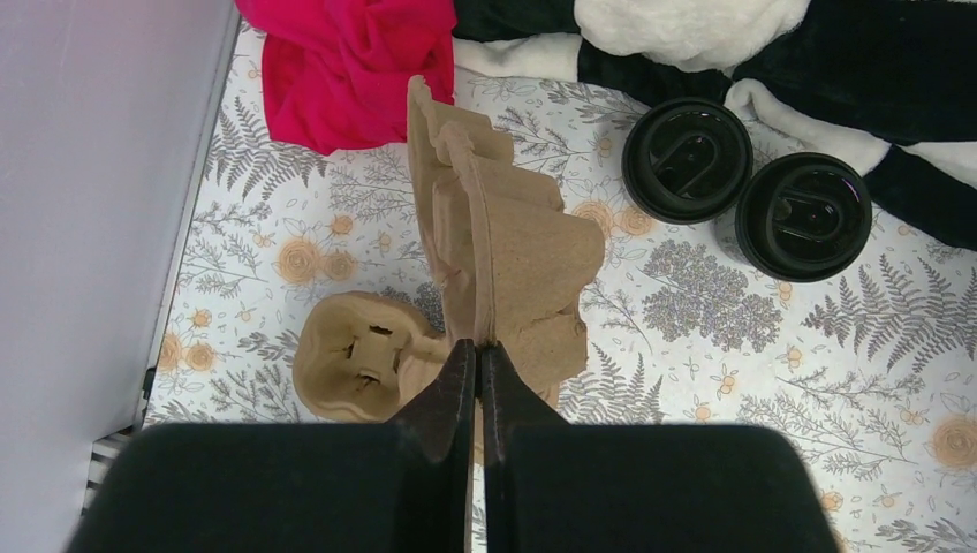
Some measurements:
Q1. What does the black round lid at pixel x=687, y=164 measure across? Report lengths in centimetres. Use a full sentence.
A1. Measured across, the black round lid at pixel x=687, y=164 comes to 8.6 cm.

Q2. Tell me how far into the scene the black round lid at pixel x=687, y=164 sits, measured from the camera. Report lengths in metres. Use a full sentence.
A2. The black round lid at pixel x=687, y=164 has a depth from the camera of 0.338 m.

